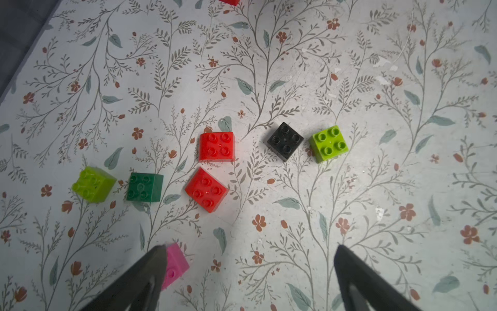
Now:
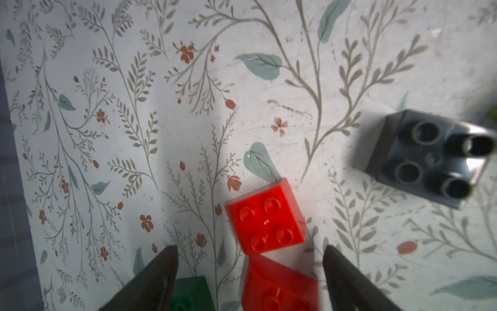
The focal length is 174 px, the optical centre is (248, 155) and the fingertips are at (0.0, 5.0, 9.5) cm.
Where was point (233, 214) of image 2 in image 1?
[203, 137]
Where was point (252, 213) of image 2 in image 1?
[214, 138]
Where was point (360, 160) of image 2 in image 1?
[266, 139]
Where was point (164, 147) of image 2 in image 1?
[176, 97]
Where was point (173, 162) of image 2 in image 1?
[177, 106]
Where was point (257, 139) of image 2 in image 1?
[229, 115]
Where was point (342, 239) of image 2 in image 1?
[247, 171]
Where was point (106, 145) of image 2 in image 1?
[134, 78]
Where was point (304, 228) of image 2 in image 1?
[233, 158]
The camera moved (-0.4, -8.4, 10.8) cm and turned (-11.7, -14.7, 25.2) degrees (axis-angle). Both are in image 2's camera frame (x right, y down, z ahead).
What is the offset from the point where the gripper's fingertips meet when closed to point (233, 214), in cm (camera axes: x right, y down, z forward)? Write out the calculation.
Same point in image 1: (203, 137)
Lens distortion: small
Corrected for the turn = (203, 137) rotated by (11.7, 14.7, -25.2) degrees = (236, 114)
Disparity in y = 114 − 214 = -100 px
Pixels from centre = 114 − 155 = -41 px
Depth = (focal length × move down − pixels from centre × move ahead) ÷ disparity = (174 × (-8.4) − (-41) × 10.8) ÷ (-100) = (-1461.6 − (-442.8)) ÷ (-100) = -1018.8 ÷ (-100) = 10.2 cm
Right of the camera ≈ -0.8 cm
Down from the camera ≈ 3.3 cm
From the fingertips = (right, down, depth) − fingertips = (-0.8, 3.3, 10.2) − (0.0, 5.0, 9.5) = (-0.8, -1.7, 0.7) cm
Between the fingers? maybe
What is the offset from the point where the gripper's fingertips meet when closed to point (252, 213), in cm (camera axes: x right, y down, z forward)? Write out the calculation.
Same point in image 1: (214, 138)
Lens distortion: small
Corrected for the turn = (214, 138) rotated by (11.7, 14.7, -25.2) degrees = (246, 110)
Disparity in y = 110 − 213 = -103 px
Pixels from centre = 110 − 155 = -45 px
Depth = (focal length × move down − pixels from centre × move ahead) ÷ disparity = (174 × (-8.4) − (-45) × 10.8) ÷ (-103) = (-1461.6 − (-486)) ÷ (-103) = -975.6 ÷ (-103) = 9.5 cm
Right of the camera ≈ 0.2 cm
Down from the camera ≈ 3.0 cm
From the fingertips = (right, down, depth) − fingertips = (0.2, 3.0, 9.5) − (0.0, 5.0, 9.5) = (0.2, -2.0, 0.0) cm
Between the fingers? no
